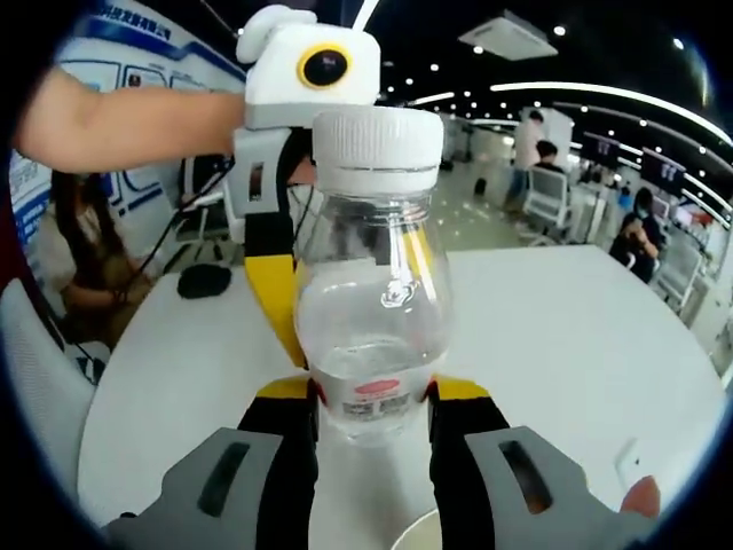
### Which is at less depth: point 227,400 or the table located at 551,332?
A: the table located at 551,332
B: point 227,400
B: point 227,400

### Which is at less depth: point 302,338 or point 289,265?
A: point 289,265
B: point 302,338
B: point 302,338

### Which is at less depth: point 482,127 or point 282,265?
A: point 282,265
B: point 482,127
A: point 282,265

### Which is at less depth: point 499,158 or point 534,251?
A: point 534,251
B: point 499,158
A: point 534,251

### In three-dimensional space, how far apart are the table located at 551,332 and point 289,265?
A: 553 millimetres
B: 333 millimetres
B: 333 millimetres

